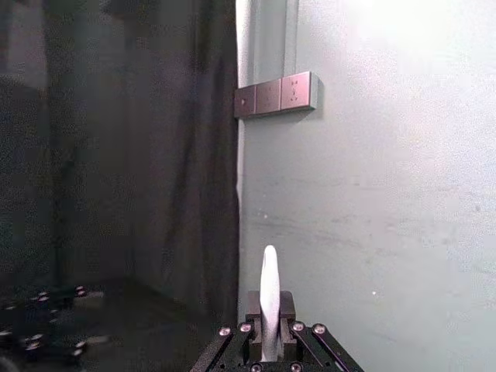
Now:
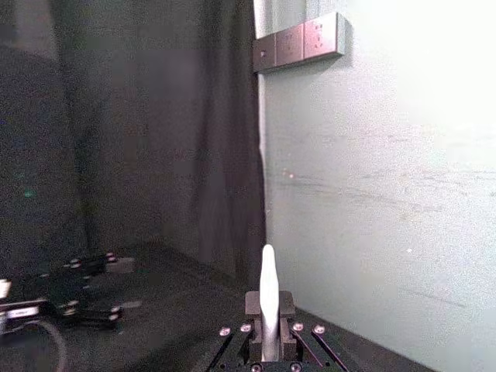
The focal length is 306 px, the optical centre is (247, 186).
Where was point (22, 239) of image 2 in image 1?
out of view
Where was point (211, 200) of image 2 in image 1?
[186, 236]
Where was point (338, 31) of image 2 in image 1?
[311, 88]
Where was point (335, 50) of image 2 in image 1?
[309, 104]
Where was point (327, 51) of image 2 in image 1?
[301, 104]
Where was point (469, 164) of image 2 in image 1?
[424, 214]
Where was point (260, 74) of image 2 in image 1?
[240, 120]
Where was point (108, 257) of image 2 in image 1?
[77, 291]
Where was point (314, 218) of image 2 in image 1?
[286, 258]
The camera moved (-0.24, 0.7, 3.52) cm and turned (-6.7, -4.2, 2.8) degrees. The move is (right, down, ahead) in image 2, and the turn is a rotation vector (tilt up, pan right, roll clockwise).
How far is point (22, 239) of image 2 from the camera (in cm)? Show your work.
Same point in image 1: out of view, so can't triangulate
Estimated depth: about 69.2 cm
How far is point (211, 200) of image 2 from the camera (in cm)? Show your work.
Same point in image 1: (186, 236)
Lens distortion: small
With the camera's turn undone = (186, 236) rotated by (6.7, 4.2, -2.8) degrees = (211, 202)
Parallax in y = 202 - 200 = 2 px, too small to triangulate
Estimated depth: about 91.2 cm
